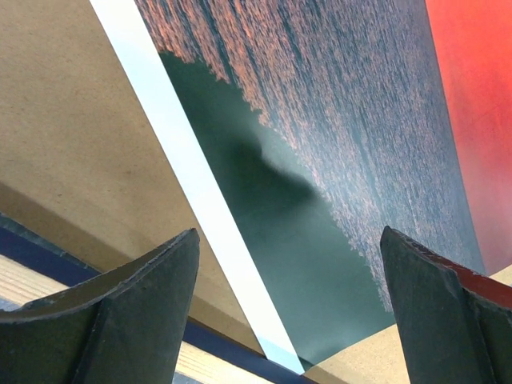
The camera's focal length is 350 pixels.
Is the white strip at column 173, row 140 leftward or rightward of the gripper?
Left.

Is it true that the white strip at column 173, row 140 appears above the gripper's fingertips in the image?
Yes.

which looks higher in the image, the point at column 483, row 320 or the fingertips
The fingertips.

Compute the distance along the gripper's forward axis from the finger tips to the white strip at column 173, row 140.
41 millimetres.

